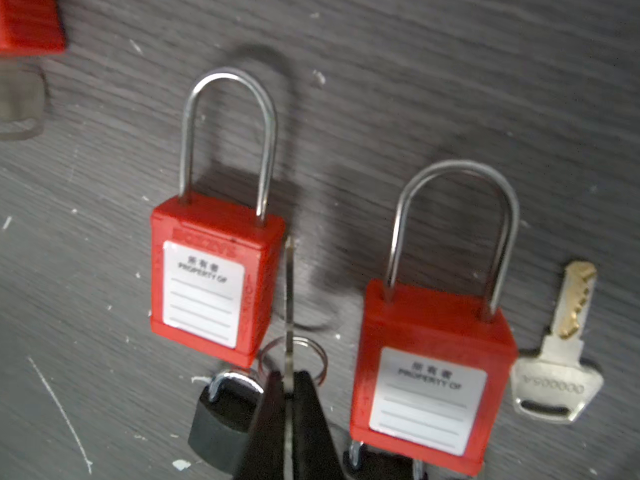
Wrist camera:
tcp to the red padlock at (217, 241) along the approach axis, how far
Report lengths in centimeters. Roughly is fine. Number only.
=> 2
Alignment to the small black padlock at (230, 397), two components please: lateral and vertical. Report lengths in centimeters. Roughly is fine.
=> 2 to the left, then 5 down
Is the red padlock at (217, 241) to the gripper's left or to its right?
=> left
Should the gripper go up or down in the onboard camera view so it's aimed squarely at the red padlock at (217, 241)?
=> up
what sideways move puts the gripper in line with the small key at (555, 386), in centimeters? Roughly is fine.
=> 8 to the right
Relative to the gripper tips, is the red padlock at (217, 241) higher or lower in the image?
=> higher
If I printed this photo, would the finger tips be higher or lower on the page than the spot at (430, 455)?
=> higher
